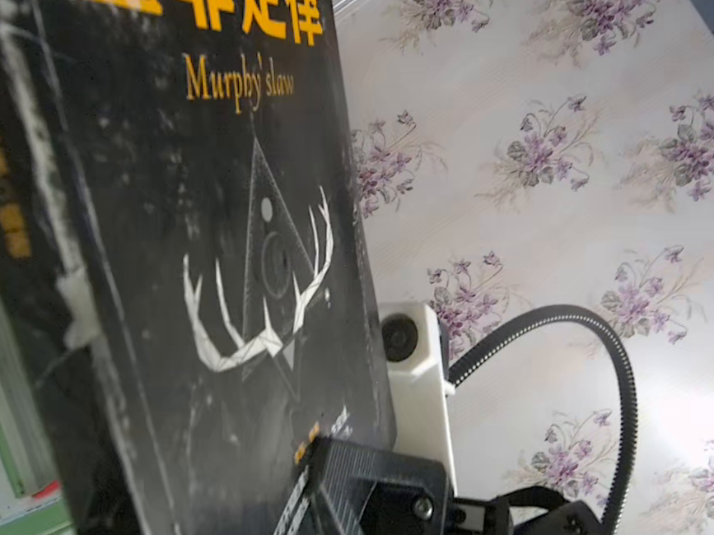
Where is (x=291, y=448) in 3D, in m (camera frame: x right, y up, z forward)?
(-0.019, -0.048, 0.159)

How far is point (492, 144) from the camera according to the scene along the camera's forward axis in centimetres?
74.0

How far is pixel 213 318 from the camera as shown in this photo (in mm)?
123

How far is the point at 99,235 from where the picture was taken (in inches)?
3.52

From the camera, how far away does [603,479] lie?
0.729 meters

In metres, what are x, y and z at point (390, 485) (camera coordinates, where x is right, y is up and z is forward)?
(0.012, -0.076, 0.211)

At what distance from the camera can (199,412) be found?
115mm

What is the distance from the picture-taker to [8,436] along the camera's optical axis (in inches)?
9.19

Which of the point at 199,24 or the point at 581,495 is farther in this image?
the point at 581,495

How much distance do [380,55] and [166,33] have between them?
26.76 inches

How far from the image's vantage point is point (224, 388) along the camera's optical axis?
125 millimetres

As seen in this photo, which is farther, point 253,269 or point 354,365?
point 354,365

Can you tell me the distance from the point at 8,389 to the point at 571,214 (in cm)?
66.6

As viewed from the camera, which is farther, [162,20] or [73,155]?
[162,20]

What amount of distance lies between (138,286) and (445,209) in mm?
672

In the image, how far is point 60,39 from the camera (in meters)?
0.083

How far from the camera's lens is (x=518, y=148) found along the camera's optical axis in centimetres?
73.7

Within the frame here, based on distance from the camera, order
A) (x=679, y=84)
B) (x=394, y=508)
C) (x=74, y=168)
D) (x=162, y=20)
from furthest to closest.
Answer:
(x=679, y=84)
(x=394, y=508)
(x=162, y=20)
(x=74, y=168)

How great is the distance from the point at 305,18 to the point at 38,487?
20.6cm

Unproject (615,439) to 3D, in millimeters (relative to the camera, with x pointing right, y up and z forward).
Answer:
(329, -205, 727)

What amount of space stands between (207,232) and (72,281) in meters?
0.040

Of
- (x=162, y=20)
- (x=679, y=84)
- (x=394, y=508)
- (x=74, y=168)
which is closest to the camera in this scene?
(x=74, y=168)
